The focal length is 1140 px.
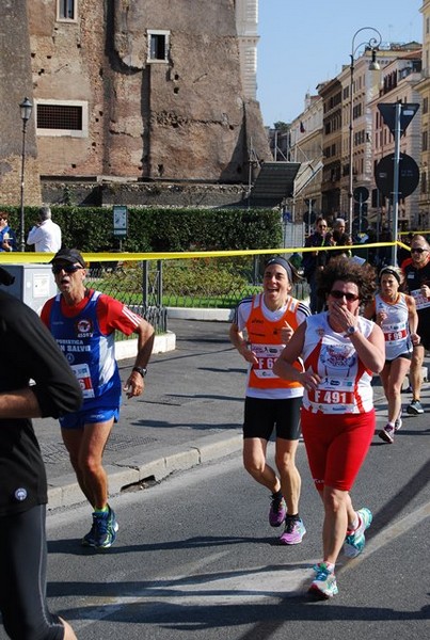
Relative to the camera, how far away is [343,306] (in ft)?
20.2

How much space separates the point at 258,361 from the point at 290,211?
5188cm

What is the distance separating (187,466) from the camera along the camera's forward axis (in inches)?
390

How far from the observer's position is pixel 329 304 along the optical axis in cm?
624

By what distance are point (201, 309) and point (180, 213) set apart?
21654 mm

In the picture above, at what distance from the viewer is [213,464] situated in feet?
33.1

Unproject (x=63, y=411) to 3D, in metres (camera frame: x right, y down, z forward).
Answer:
(-0.51, 0.31, 3.88)

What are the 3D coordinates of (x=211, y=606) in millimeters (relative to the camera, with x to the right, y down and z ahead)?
(-16, 1471, 5879)

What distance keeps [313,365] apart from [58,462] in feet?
12.0

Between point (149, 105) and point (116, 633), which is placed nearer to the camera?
point (116, 633)

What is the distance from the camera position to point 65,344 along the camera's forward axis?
23.3ft

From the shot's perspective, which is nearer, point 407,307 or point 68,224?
point 407,307

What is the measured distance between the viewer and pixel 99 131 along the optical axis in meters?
49.6

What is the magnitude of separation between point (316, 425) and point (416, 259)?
25.3 feet

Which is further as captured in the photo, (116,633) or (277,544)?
(277,544)

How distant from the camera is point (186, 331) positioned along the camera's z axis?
2039 cm

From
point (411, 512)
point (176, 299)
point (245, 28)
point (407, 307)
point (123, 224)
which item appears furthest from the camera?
point (245, 28)

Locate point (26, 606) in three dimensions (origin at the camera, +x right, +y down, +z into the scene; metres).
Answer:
(-0.63, 0.95, 3.82)

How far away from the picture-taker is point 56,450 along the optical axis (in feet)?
32.3

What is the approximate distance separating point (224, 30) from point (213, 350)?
117 ft

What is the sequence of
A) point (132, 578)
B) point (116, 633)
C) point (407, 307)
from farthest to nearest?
1. point (407, 307)
2. point (132, 578)
3. point (116, 633)

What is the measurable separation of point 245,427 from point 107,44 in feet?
145

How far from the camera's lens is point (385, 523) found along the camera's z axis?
7664 mm
